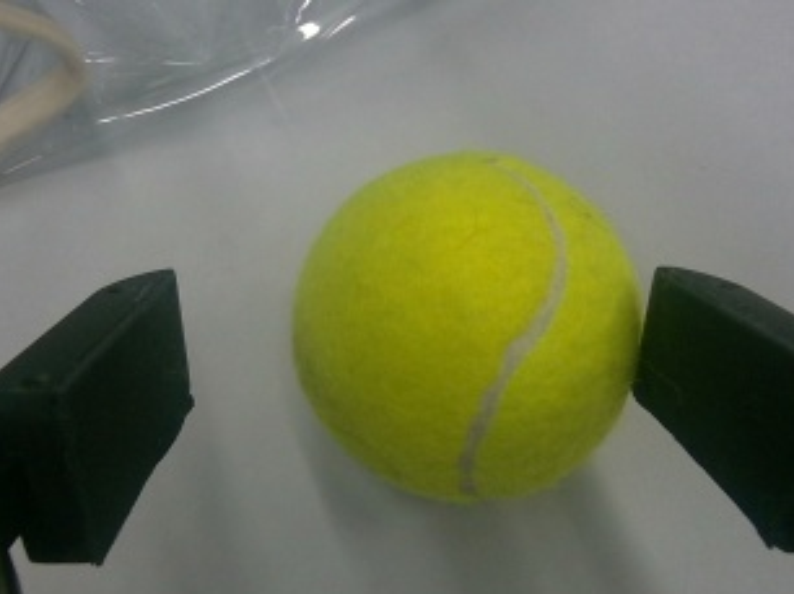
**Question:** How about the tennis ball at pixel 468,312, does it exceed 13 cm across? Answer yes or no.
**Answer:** no

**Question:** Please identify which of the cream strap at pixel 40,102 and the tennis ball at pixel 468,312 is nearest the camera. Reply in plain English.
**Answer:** The tennis ball, it seems.

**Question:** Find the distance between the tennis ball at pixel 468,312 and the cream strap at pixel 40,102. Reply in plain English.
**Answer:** It comes to 14.1 cm.

